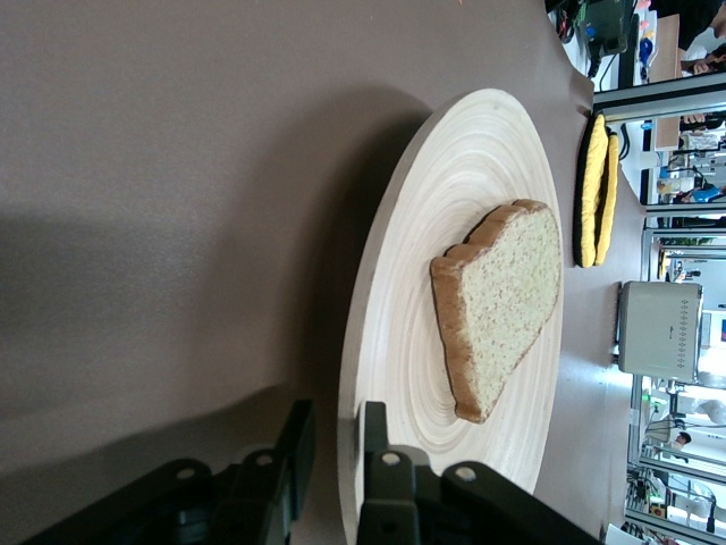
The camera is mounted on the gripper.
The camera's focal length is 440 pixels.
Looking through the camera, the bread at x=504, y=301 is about 0.291m away.
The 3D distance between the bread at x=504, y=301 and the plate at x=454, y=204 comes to 0.078m.
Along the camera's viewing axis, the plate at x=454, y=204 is 0.257m out.
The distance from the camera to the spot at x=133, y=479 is 0.133m.
